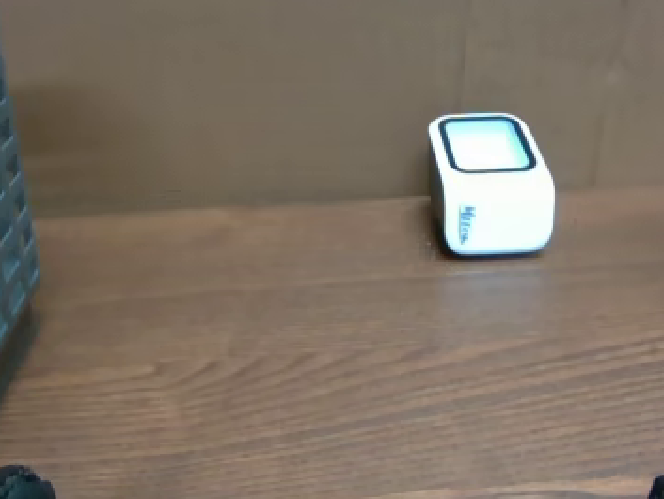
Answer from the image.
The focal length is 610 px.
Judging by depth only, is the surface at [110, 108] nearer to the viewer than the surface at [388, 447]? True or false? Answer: False.
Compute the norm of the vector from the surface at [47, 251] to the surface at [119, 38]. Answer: 7.9 inches.
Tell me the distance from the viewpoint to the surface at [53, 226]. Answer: 23.5 inches.
